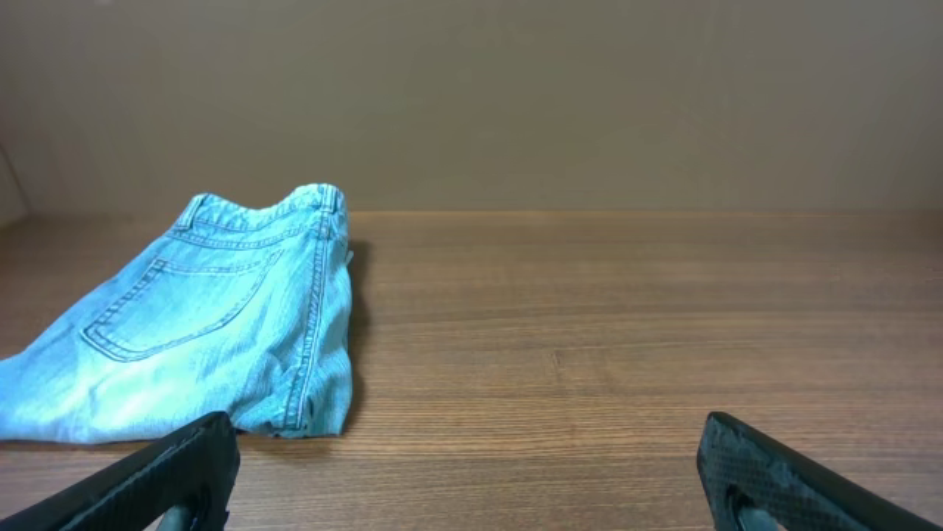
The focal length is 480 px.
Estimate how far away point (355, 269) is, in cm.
49.0
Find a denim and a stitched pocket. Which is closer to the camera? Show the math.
Denim: pixel (208, 332), depth ≈ 33.9 cm
Stitched pocket: pixel (181, 303), depth ≈ 39.6 cm
Comparison: 33.9 < 39.6
Closer to the camera: denim
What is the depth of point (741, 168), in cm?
60.3
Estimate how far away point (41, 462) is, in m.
0.286
